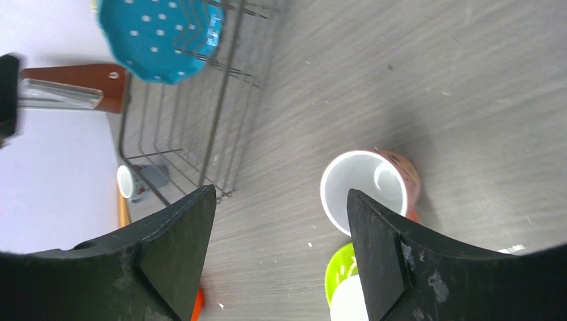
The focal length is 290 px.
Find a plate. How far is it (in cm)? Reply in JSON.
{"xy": [154, 29], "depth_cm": 42.2}
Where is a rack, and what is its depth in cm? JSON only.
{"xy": [188, 120], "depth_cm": 58.6}
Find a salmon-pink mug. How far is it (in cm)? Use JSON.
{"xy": [376, 172], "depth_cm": 35.3}
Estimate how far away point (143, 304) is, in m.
0.075
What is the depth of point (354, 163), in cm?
27.9
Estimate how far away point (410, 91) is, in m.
0.321
